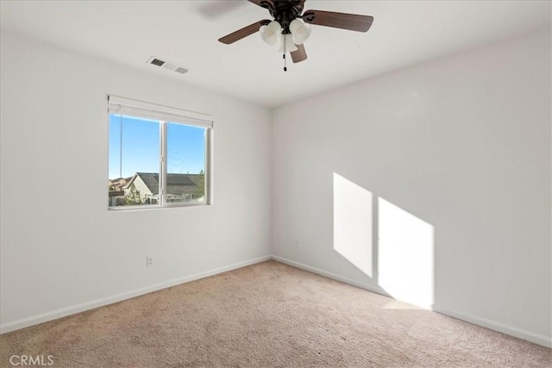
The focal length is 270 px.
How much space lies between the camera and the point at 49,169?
2445 mm

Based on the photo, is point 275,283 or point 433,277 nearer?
point 433,277

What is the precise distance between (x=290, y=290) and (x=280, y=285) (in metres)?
0.17

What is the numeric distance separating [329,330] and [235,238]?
1982 millimetres

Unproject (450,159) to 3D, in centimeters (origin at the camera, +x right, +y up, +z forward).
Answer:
(164, 23, 256)

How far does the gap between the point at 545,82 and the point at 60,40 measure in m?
3.98

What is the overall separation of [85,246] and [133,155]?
3.43 ft

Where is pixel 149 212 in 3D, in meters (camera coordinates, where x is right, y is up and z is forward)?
(-1.43, -0.32, 3.09)

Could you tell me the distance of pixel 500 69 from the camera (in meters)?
2.31

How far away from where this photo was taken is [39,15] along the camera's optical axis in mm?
2025

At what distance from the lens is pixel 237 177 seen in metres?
3.96

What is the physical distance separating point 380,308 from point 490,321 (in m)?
0.88

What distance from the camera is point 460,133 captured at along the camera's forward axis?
8.21 feet

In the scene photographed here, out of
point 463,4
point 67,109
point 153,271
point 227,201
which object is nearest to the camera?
point 463,4

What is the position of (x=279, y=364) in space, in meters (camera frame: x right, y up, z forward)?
(0.02, -1.25, 1.89)

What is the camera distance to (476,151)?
7.93ft

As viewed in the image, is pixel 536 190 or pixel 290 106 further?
pixel 290 106

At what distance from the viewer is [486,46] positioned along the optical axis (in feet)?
7.79

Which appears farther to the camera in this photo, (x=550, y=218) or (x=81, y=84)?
(x=81, y=84)

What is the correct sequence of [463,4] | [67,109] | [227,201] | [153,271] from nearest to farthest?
[463,4], [67,109], [153,271], [227,201]

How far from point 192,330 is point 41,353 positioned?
1048mm

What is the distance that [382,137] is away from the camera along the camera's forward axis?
10.0 feet

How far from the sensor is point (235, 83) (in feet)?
11.0
